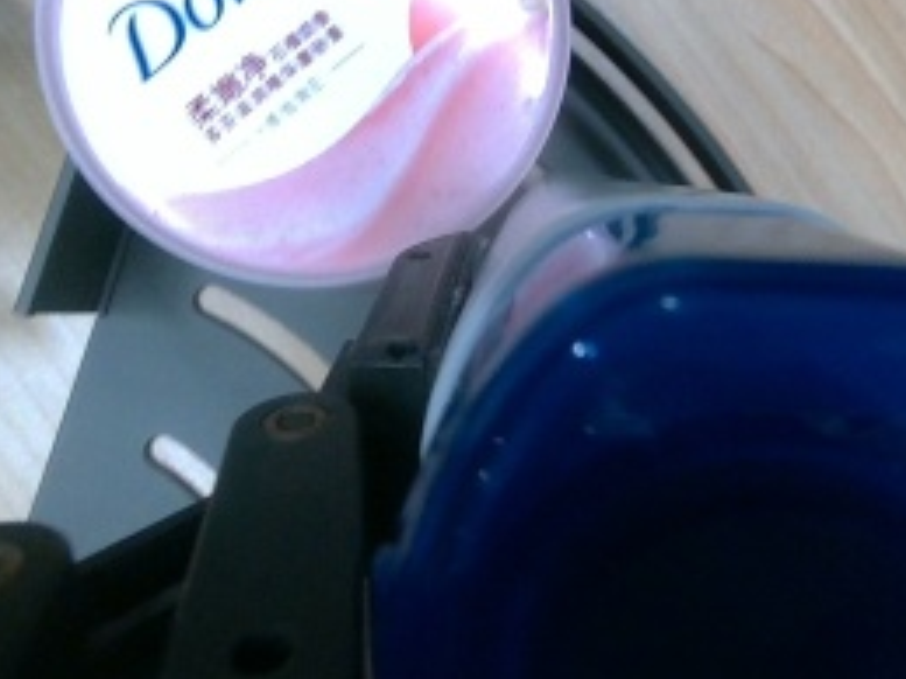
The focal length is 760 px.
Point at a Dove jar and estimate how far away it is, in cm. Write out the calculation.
Position in the image: (302, 12)
Edge pixels: (40, 66), (564, 66)
Apparent size = 564 - 40 = 524 px
Actual size ≈ 9.3 cm
Depth = focal length * actual size / apparent size = 760 * 9.3 / 524 = 13.5 cm
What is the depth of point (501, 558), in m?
0.069
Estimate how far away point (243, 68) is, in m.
0.137
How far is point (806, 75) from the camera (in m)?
0.225
